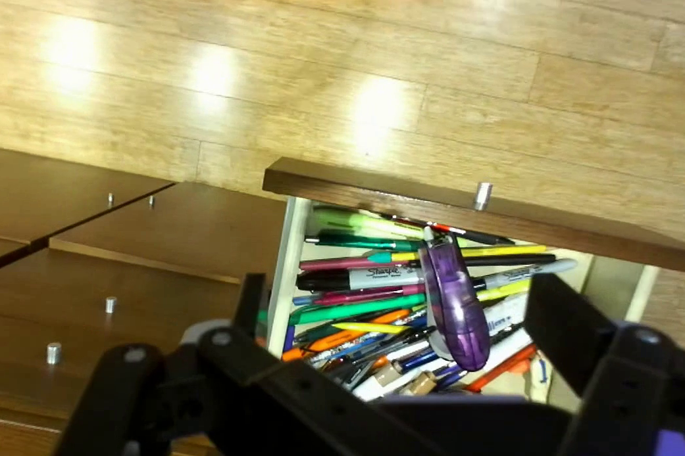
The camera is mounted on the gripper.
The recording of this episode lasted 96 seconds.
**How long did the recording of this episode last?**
96 seconds

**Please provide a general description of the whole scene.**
An open drawer with a brown front is filled with a jumble of colourful pens and markers, with a translucent purple object lying on top. Closed brown drawers with small metal knobs are on the left, and a light wooden floor runs across the top. Black gripper parts are visible along the bottom of the view.

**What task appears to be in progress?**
Picking up or placing an item in a drawer

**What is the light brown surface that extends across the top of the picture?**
A wooden floor

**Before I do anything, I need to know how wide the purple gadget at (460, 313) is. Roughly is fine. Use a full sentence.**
Width-wise, the purple gadget at (460, 313) comes in at 4 centimeters.

